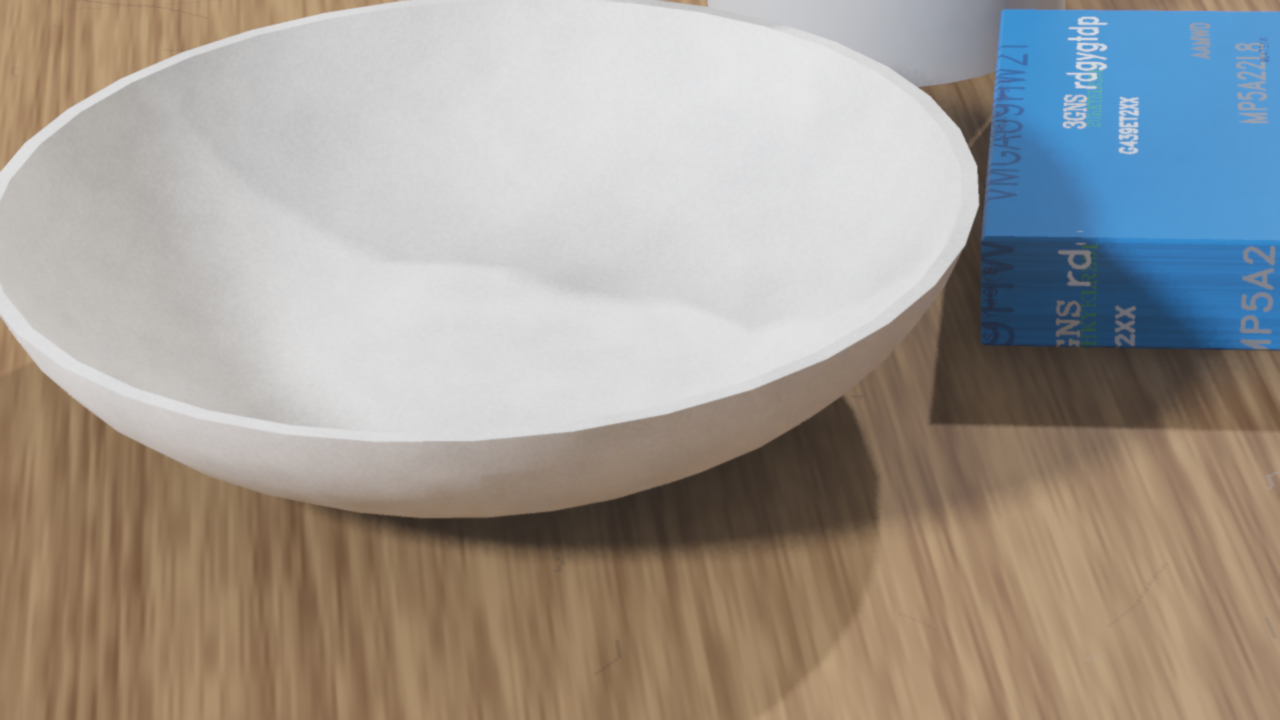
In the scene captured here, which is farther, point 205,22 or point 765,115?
point 205,22

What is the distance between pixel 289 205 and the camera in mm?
774

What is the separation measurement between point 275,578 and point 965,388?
13.8cm

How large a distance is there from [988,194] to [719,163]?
6.0cm

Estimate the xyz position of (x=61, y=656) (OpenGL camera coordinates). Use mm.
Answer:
(-98, -50, -657)

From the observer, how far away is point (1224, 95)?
2.552 feet

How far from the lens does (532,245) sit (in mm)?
774

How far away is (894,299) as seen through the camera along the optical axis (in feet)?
2.33

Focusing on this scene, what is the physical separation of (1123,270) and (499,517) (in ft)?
0.42

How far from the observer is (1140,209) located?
73.5cm

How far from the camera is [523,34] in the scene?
792 millimetres

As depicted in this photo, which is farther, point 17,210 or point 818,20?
point 818,20

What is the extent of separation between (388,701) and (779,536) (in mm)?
82

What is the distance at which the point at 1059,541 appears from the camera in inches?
26.61

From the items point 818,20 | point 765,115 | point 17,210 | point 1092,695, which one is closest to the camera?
point 1092,695

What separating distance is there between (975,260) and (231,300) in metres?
0.15

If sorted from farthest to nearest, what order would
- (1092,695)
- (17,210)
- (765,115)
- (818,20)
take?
(818,20) → (765,115) → (17,210) → (1092,695)

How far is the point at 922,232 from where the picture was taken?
72.1 centimetres

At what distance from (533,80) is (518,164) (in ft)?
0.06

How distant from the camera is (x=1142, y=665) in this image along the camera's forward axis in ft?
2.10

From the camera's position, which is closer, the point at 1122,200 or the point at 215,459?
the point at 215,459

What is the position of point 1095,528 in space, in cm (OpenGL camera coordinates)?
(8.0, -3.0, -67.9)

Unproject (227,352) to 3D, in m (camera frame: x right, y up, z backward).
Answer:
(-0.079, 0.001, -0.739)
